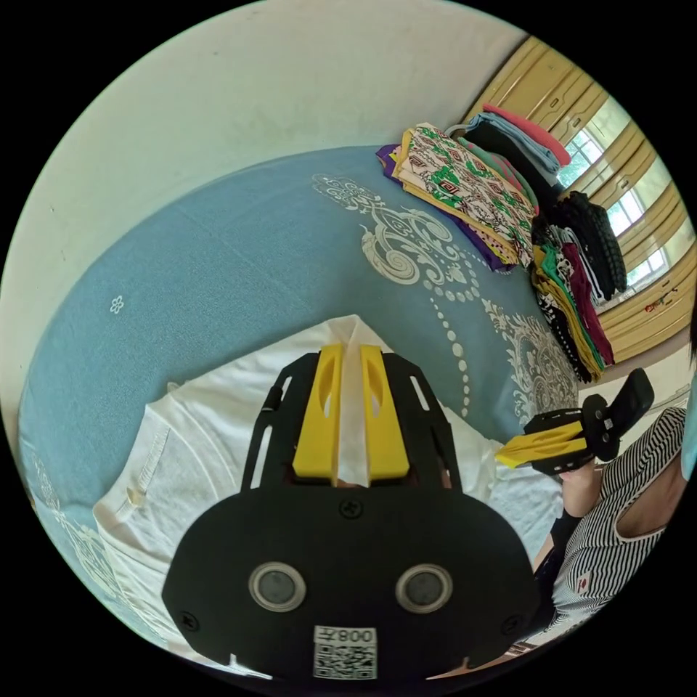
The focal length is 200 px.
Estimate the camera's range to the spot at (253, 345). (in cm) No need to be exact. 23 cm
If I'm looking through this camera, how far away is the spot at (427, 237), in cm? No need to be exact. 40 cm
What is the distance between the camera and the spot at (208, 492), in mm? 162 mm
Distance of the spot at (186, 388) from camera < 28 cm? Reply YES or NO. YES
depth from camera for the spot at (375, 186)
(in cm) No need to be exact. 42 cm
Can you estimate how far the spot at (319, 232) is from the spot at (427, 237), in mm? 252 mm
